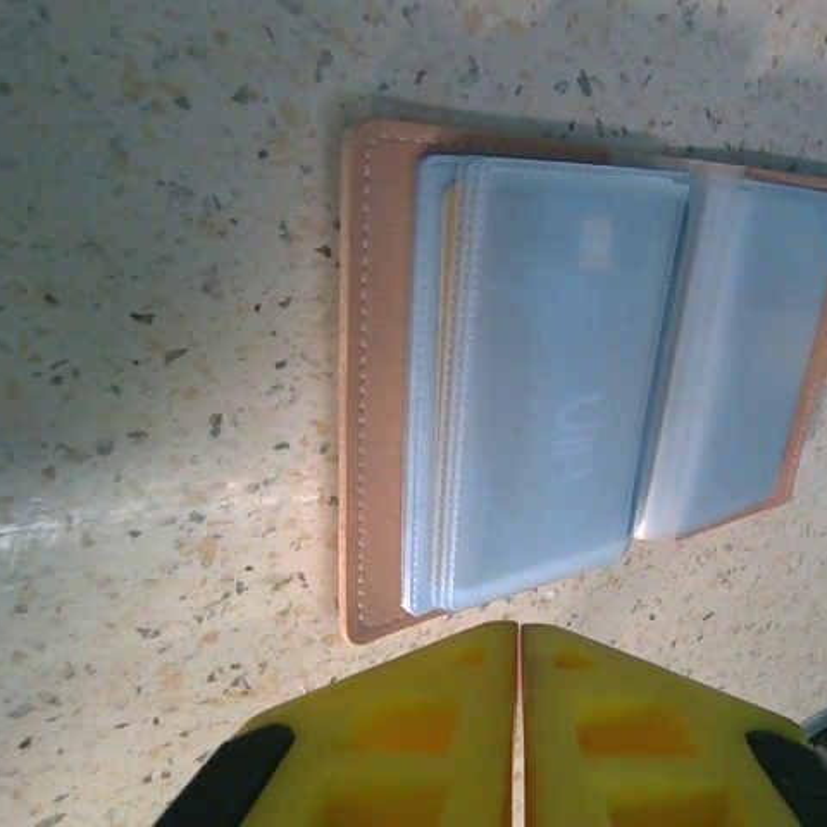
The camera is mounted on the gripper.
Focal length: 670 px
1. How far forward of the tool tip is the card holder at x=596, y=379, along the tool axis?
2.7in along the approach axis.
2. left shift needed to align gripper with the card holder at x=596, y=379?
no
